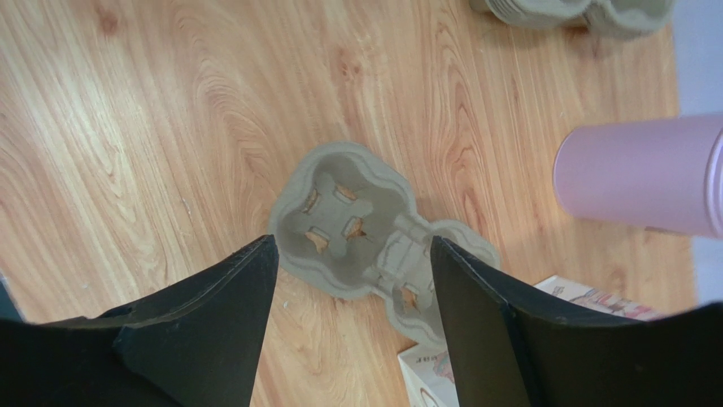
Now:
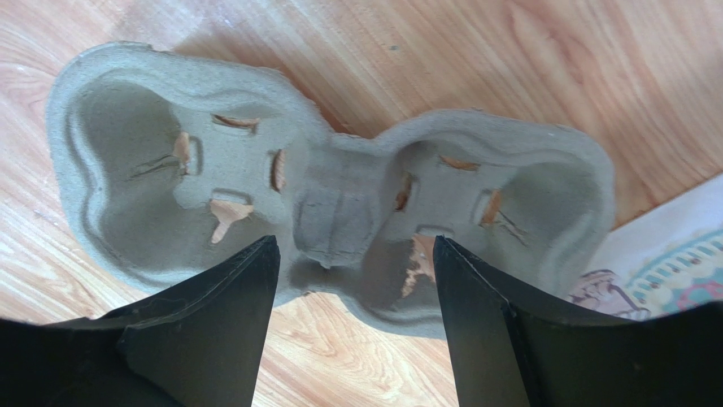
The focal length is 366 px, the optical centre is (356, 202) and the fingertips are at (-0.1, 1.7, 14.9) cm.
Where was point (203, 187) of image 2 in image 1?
[307, 222]
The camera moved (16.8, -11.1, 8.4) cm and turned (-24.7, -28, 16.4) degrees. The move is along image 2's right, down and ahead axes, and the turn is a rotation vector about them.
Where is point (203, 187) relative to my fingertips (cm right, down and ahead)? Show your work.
Same point in image 1: (307, 222)
Lens distortion: small
With the camera's turn undone = (307, 222) rotated by (24.7, 28, -16.4) degrees = (479, 39)
Parallax in x = 479 - 203 = 276 px
Pixels from centre = 479 - 356 = 123 px
Depth = (focal length * move right - pixels from centre * move ahead) / parallax = (366 * 16.8 - 123 * 8.4) / 276 = (6148.8 - 1033.2) / 276 = 5115.6 / 276 = 18.5 cm
Right of the camera = (x - centre x) * depth / focal length = (203 - 356) * 18.5 / 366 = -7.7 cm
Down from the camera = (y - centre y) * depth / focal length = (187 - 202) * 18.5 / 366 = -0.8 cm
Offset = (right, down, depth) - fingertips = (-7.7, -0.8, 18.5) - (-0.1, 1.7, 14.9) = (-7.6, -2.5, 3.6) cm
Is that point where the fingertips would close? no
